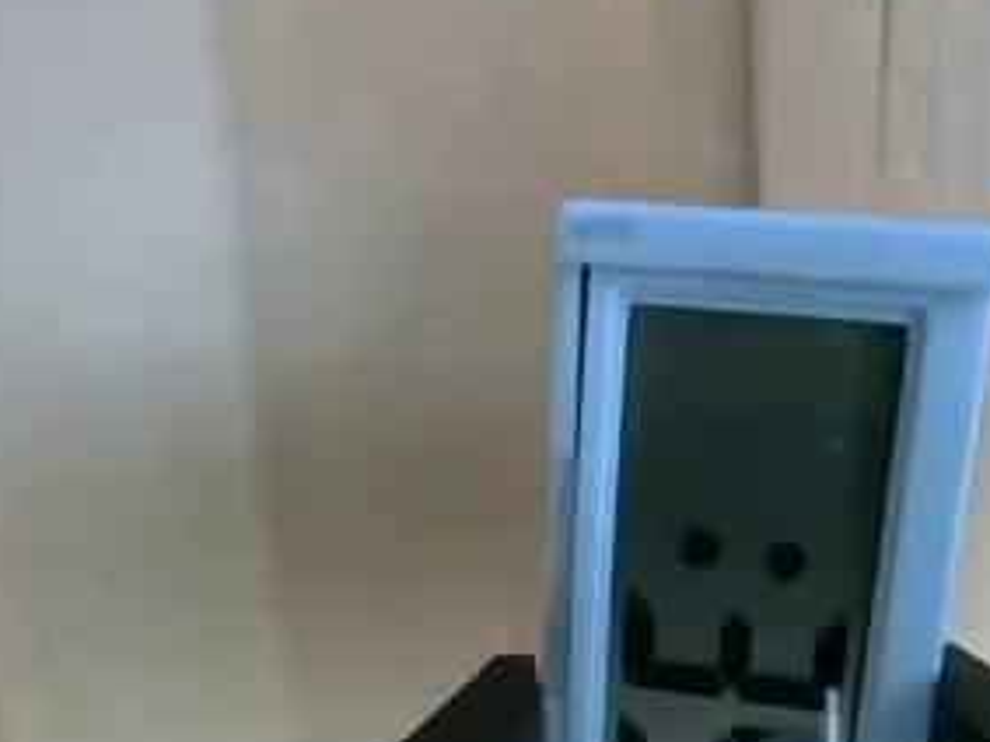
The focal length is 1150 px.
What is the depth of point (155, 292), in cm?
11.7
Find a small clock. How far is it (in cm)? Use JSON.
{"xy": [767, 330], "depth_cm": 8.7}
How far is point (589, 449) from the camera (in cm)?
8.9
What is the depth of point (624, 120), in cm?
11.9
